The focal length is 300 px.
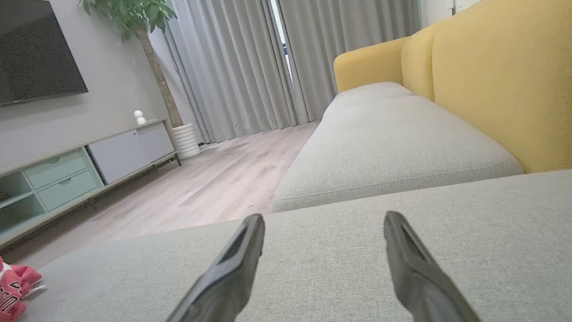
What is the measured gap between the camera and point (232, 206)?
1.717 m

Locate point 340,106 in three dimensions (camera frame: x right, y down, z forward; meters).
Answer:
(0.321, -0.316, 1.765)

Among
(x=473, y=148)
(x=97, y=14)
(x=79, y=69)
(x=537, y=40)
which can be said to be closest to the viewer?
(x=537, y=40)

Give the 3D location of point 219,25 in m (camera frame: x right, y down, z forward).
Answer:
(-0.783, -1.598, 3.841)

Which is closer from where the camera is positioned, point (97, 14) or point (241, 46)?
point (97, 14)

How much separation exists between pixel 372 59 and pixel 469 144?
7.357ft

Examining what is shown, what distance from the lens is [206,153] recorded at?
3.543 m

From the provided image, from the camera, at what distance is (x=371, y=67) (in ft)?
8.841

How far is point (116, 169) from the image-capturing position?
8.194 ft

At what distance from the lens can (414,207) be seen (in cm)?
38.0

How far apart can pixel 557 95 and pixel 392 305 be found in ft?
1.693

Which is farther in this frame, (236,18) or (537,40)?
(236,18)

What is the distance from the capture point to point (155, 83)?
12.122 feet

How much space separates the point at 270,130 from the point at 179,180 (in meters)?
1.632

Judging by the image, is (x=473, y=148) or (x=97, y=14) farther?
(x=97, y=14)

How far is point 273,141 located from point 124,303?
2.865 meters

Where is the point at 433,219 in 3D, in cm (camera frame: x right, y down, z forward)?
(17.7, 7.0, 33.3)

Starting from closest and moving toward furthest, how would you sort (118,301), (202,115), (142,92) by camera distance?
(118,301) < (142,92) < (202,115)

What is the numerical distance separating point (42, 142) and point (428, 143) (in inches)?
108.14

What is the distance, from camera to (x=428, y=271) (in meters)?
0.071

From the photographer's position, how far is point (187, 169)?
9.748ft

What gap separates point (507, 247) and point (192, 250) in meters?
0.397

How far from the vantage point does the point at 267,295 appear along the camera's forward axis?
284 mm
